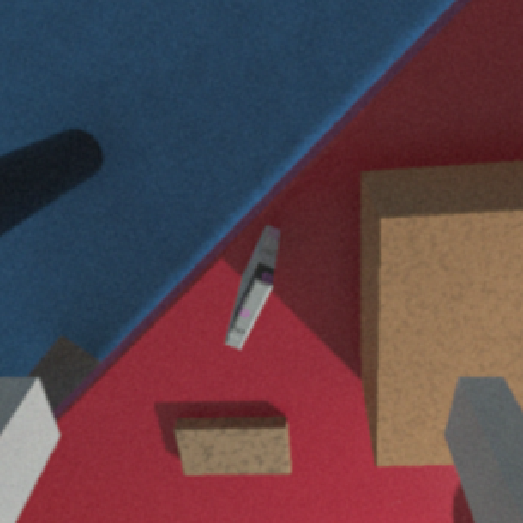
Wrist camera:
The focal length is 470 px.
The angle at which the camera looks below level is 64°.
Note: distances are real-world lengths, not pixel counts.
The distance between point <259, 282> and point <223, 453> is 0.146 m.
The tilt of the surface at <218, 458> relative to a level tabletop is 0°.
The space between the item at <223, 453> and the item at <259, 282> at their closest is 0.086 m.
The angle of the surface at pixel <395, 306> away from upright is 90°.
